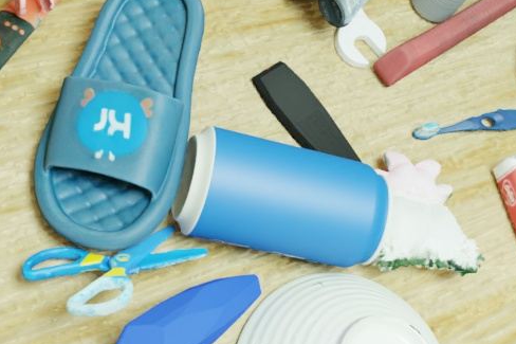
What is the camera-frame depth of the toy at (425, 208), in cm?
76.5
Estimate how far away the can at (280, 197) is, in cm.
70.0
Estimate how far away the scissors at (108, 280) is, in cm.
64.0
